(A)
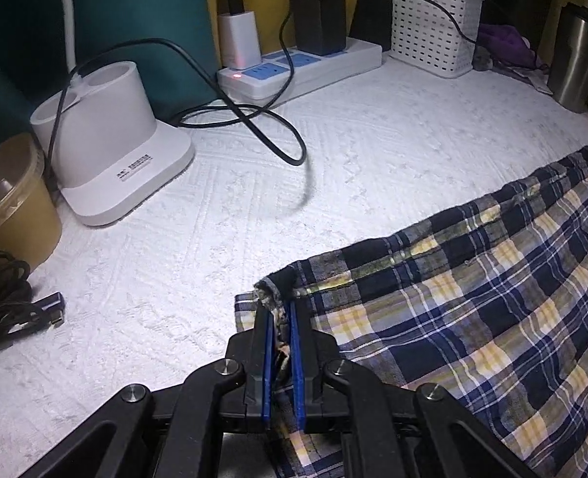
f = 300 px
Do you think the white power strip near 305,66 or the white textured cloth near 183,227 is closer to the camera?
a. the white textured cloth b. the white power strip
a
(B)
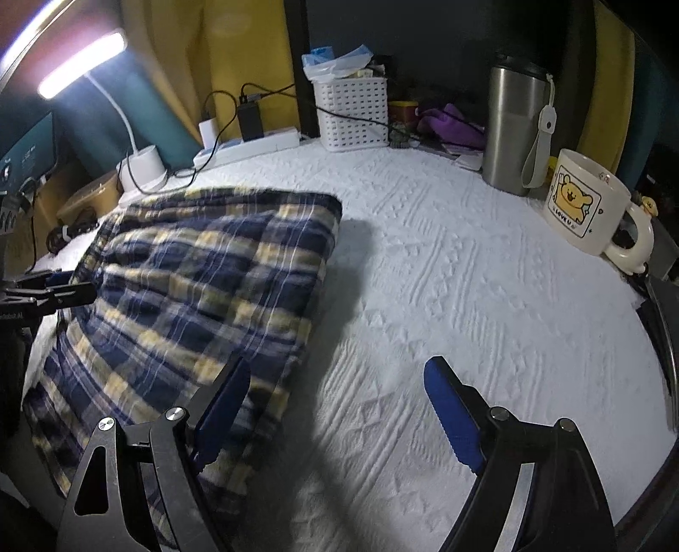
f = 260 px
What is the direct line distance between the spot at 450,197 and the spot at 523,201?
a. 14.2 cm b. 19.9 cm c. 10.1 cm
c
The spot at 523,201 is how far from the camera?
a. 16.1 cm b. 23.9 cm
b
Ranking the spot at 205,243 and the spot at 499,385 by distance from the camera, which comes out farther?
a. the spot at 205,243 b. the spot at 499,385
a
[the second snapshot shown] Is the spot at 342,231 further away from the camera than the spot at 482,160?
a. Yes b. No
b
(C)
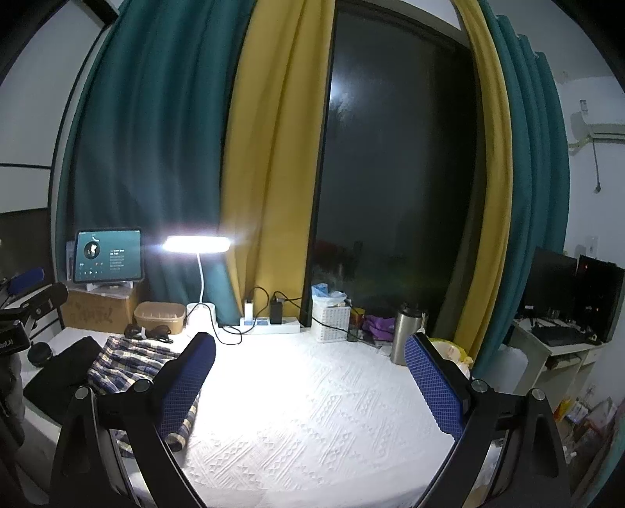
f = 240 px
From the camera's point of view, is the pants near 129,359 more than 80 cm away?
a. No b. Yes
a
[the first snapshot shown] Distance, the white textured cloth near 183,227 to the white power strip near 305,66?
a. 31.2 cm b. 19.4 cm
b
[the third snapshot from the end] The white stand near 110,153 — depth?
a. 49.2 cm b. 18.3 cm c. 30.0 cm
b
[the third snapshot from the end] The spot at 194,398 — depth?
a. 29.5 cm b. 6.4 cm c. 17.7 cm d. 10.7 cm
b
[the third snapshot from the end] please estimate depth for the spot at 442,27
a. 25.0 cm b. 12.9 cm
a
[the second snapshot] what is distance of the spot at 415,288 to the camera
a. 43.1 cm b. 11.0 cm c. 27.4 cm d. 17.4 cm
d
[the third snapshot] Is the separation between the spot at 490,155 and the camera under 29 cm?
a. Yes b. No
b
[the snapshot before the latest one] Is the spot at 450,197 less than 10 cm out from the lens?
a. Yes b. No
b
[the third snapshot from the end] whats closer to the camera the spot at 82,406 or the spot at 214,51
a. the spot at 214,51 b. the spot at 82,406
b
